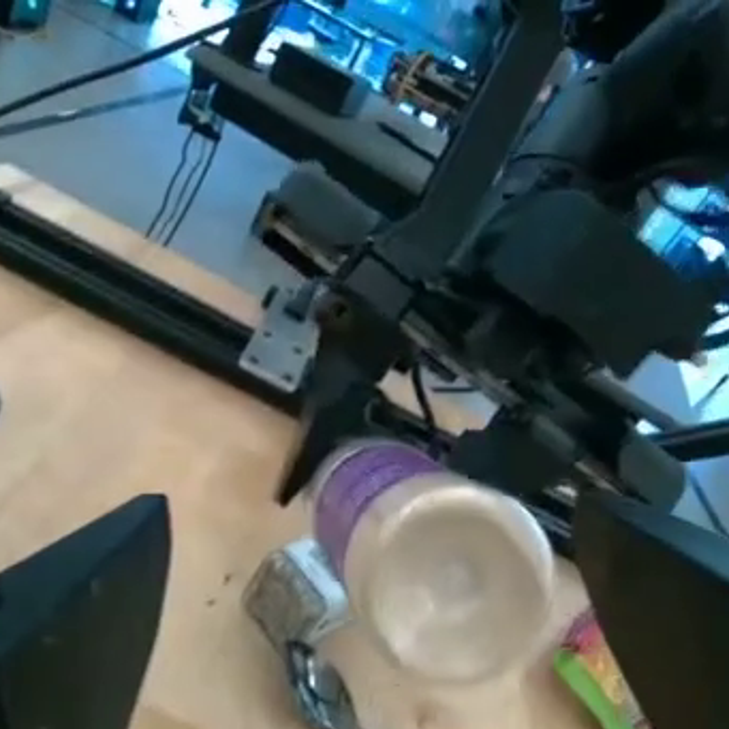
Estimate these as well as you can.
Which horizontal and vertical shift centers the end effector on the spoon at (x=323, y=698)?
Left 0mm, down 204mm

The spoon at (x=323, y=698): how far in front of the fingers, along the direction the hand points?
173mm

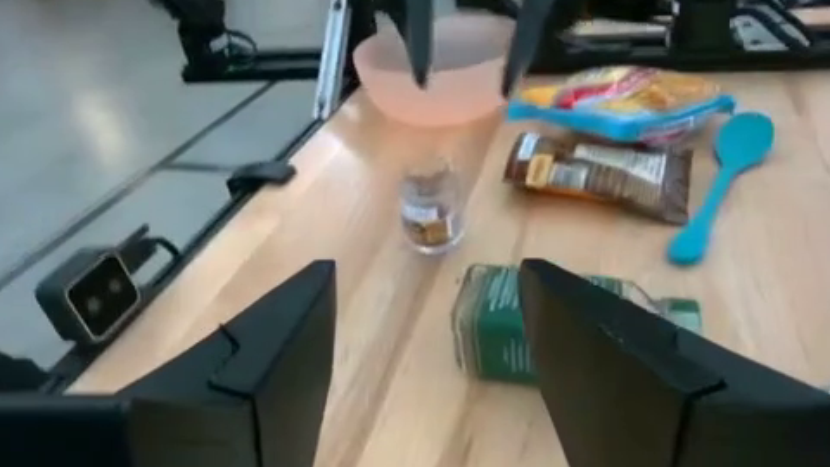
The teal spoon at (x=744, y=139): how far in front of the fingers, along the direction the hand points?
297mm

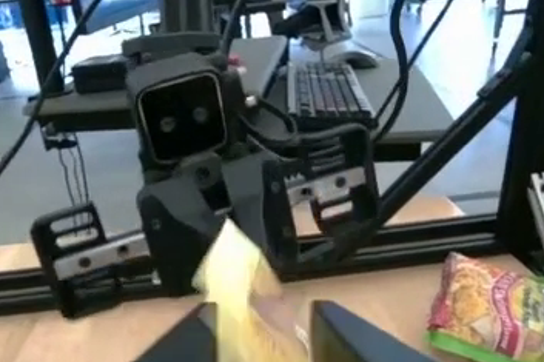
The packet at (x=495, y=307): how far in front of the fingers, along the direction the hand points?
314mm

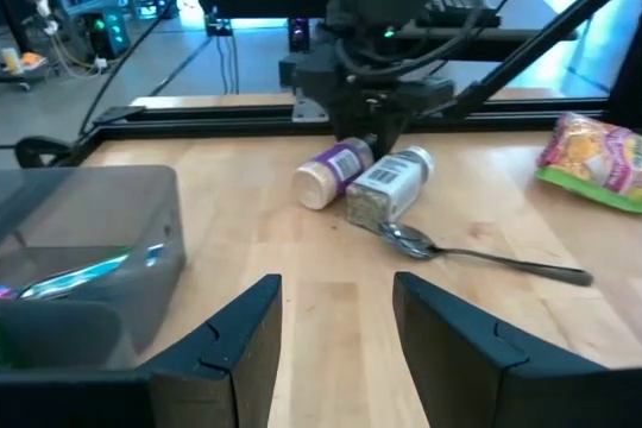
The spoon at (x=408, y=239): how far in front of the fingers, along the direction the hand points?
213mm

